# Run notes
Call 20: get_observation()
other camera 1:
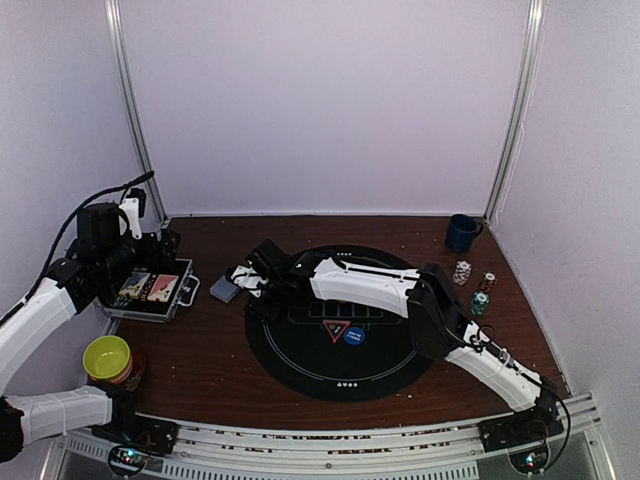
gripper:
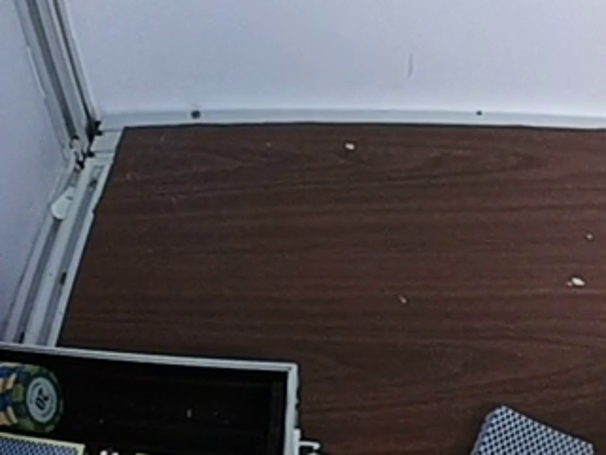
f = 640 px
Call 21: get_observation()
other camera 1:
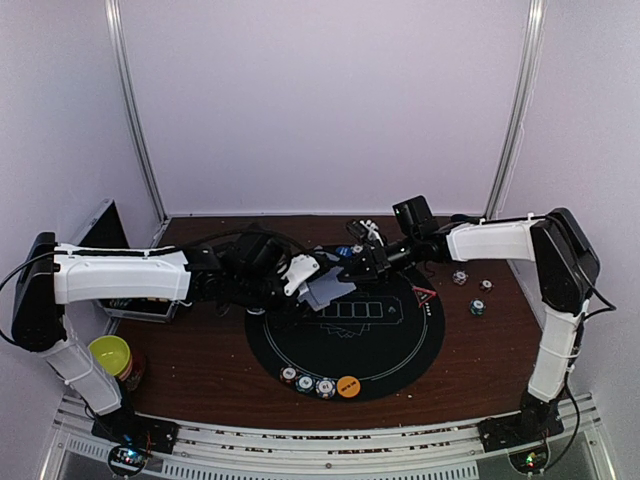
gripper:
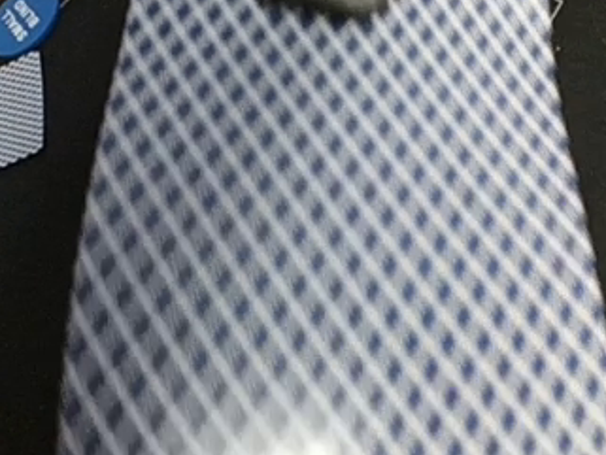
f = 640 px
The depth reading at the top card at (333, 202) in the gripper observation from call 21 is 6.6 centimeters.
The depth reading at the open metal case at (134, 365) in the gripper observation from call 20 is 36.2 centimeters.
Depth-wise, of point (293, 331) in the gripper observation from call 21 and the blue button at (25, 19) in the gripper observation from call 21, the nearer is point (293, 331) in the gripper observation from call 21.
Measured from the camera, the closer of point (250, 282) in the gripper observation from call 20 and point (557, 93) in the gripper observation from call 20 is point (250, 282) in the gripper observation from call 20.
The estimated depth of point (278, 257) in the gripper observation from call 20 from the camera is 44.8 centimeters.
